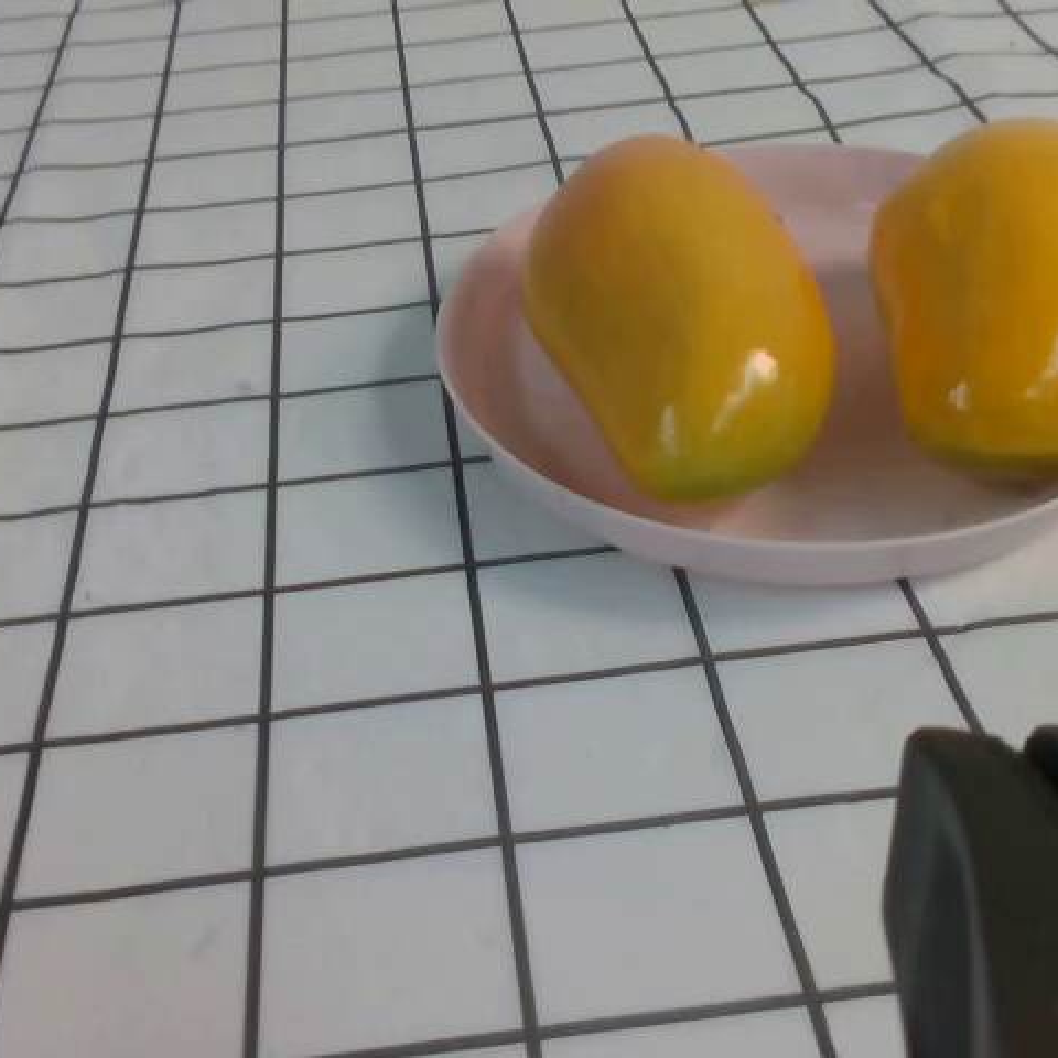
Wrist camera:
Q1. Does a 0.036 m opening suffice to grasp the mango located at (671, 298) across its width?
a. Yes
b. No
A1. b. No

